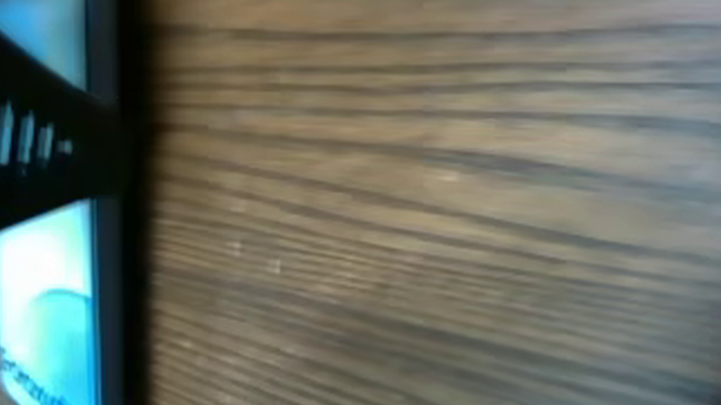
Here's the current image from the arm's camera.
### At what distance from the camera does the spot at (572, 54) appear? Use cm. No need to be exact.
Roughly 12 centimetres.

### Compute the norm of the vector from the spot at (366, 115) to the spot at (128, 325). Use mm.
~100 millimetres

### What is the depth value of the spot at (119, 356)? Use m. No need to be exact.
The depth is 0.19 metres.

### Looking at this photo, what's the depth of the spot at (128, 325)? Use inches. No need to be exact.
8 inches or so.

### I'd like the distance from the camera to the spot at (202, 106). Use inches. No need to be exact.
Close to 7 inches.

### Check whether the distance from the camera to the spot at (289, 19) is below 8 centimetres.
No.

